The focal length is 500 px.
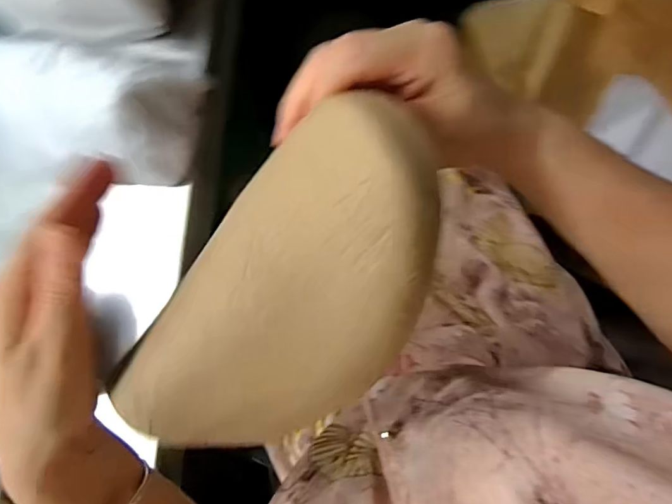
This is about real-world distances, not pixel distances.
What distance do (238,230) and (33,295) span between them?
94mm

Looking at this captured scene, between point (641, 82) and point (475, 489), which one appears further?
point (641, 82)

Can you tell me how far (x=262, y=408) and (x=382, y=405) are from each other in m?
0.150

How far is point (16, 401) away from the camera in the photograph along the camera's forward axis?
0.214 m

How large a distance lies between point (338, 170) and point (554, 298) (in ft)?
1.247

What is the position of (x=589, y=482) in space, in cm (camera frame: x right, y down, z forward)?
(11.3, 10.4, 23.4)

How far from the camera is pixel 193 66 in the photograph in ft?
1.441

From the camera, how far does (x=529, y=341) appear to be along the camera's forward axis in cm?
48.6

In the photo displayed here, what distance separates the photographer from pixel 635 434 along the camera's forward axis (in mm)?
262

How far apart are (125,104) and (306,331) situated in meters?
0.236

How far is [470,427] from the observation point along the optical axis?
0.954ft

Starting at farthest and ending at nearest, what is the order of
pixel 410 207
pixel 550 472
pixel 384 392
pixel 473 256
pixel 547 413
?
pixel 473 256 → pixel 384 392 → pixel 547 413 → pixel 550 472 → pixel 410 207

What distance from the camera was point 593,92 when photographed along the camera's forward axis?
0.704 metres

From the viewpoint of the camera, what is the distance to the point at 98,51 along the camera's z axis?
403 millimetres

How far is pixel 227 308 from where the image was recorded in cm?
23.1

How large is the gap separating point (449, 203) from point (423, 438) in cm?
31.4

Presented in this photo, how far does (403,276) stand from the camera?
0.716 feet

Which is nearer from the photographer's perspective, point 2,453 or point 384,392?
point 2,453

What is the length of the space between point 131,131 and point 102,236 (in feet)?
0.277

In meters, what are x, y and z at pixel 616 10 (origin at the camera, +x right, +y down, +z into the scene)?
(0.341, -0.295, 0.639)

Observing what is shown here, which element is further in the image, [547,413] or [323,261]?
[547,413]

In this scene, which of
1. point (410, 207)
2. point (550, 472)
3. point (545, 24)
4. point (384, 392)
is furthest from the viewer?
point (545, 24)

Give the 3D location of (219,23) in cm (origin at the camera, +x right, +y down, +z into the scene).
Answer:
(-10.8, -21.0, 45.8)
